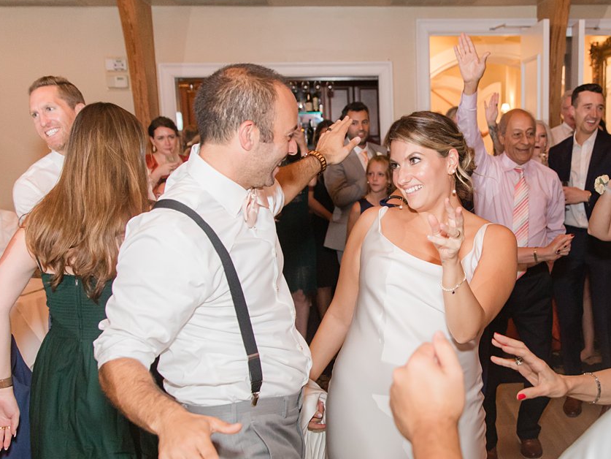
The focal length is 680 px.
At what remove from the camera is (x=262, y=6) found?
6654 mm

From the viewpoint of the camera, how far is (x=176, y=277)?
4.71 feet

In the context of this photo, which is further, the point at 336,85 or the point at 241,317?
the point at 336,85

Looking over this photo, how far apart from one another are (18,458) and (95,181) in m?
0.99

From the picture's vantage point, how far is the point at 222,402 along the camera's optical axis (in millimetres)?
1516

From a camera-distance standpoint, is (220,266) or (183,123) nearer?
(220,266)

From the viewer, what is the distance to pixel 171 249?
1448 mm

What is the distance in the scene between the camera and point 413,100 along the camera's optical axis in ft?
22.6

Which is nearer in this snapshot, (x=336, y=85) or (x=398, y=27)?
(x=398, y=27)

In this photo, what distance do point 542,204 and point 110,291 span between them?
7.89 feet

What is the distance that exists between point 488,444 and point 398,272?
5.20ft

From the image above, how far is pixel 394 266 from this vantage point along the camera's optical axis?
1956 millimetres

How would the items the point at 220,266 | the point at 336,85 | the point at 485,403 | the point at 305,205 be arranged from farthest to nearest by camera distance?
1. the point at 336,85
2. the point at 305,205
3. the point at 485,403
4. the point at 220,266

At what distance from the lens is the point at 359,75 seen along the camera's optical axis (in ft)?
22.3

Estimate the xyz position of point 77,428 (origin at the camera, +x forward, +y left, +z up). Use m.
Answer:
(1.96, 0.63, -0.56)

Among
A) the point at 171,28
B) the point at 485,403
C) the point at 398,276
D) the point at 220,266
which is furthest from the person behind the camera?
the point at 171,28

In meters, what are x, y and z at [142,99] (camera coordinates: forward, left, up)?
(6.33, 1.45, 1.16)

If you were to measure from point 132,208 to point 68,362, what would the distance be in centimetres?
47

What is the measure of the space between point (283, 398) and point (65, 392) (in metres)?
0.73

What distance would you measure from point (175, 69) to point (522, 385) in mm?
4407

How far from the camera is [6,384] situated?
2.12m

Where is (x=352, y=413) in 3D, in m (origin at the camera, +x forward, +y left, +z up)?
(1.87, -0.13, -0.51)

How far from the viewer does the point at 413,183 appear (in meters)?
2.08
